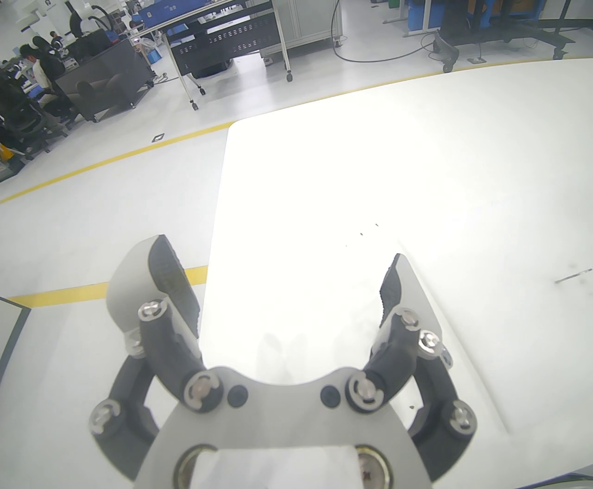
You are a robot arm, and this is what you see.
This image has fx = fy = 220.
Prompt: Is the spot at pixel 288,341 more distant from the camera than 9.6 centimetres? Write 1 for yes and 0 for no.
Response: 1

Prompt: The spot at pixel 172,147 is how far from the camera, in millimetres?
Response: 2037 millimetres or so.

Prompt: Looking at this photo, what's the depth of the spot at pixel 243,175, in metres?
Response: Around 0.397 metres.

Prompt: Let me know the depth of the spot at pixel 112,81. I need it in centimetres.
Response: About 269.2 centimetres from the camera.

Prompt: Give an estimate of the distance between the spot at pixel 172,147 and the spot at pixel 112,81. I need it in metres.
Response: 1.842 metres or so.

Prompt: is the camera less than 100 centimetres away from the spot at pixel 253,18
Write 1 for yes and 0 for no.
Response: 0

